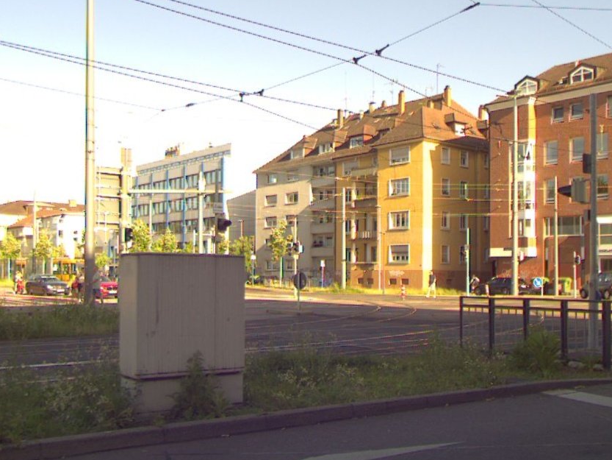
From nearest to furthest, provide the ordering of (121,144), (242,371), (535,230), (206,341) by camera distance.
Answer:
(206,341) < (242,371) < (121,144) < (535,230)

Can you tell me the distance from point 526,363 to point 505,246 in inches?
2343

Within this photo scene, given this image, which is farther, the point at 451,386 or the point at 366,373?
the point at 366,373

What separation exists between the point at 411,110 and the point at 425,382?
73.6 metres

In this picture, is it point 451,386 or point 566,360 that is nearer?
point 451,386

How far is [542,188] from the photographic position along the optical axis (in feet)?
219

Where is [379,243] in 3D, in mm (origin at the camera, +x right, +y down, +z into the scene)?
(7631, 1413, 77973)

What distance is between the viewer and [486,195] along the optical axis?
69086 millimetres

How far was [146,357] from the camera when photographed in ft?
20.6

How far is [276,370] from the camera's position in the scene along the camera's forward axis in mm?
8507

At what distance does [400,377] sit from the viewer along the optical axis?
26.6 feet

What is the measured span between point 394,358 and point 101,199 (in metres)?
25.2

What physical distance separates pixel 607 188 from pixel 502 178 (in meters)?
9.27

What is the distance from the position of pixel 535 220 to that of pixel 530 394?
61.5 m

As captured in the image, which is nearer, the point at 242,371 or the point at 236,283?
the point at 236,283

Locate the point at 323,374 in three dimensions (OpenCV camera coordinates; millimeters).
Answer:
(188, 1599, 8309)

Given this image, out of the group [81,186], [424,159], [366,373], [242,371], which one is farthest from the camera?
[424,159]

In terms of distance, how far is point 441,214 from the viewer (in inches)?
3033

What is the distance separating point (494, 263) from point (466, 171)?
45.2 feet

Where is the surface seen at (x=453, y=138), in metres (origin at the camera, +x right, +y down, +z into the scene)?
(15.11, -9.14, 77.20)

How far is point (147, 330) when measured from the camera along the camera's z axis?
6.29m

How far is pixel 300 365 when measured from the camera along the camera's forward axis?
26.2 feet

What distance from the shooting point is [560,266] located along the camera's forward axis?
2541 inches
